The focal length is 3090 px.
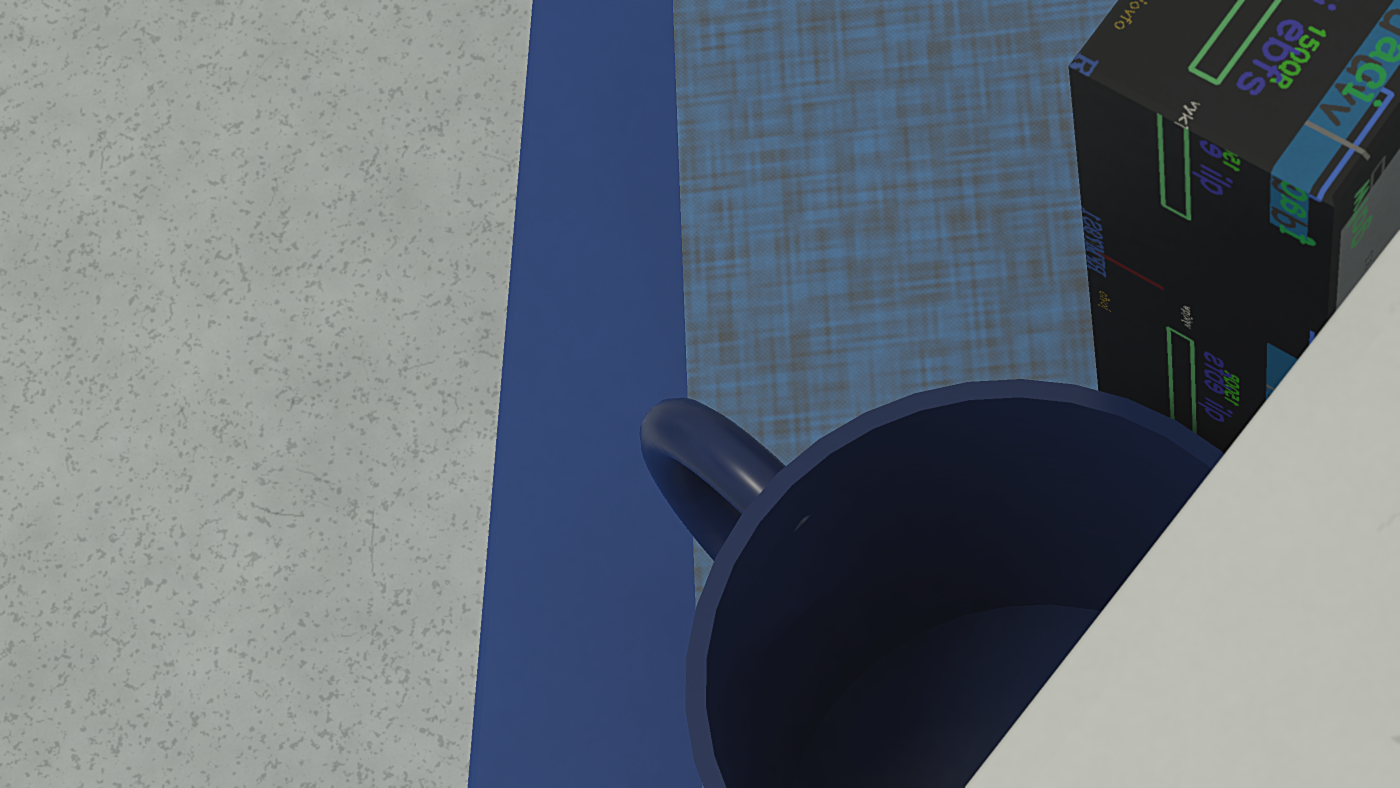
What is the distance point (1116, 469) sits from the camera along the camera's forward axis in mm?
471

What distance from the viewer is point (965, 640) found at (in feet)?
1.741

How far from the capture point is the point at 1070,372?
1.817ft

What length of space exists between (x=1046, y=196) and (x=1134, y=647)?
330mm

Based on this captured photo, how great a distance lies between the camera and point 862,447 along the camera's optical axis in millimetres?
461

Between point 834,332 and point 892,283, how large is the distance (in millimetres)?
14

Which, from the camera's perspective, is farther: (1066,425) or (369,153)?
(369,153)

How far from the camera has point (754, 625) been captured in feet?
1.550

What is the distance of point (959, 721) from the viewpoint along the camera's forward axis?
525 mm

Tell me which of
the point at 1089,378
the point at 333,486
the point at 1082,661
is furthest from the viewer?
the point at 333,486

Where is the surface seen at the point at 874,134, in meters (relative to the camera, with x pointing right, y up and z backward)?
(0.033, 0.049, -0.581)

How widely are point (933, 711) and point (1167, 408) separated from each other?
90 mm

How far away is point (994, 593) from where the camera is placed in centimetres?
52.6

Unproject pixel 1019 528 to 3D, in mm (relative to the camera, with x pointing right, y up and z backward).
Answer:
(52, -22, -501)

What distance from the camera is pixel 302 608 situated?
1.364 meters

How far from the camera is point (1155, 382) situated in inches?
17.82

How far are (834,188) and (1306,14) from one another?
20.1 centimetres

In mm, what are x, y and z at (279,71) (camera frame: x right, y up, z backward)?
(-202, 155, -1488)

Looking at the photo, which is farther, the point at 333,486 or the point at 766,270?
the point at 333,486

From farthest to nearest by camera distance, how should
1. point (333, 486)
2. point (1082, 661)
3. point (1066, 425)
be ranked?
1. point (333, 486)
2. point (1066, 425)
3. point (1082, 661)

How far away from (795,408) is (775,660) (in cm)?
8.0

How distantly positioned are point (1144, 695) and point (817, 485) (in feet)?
0.718
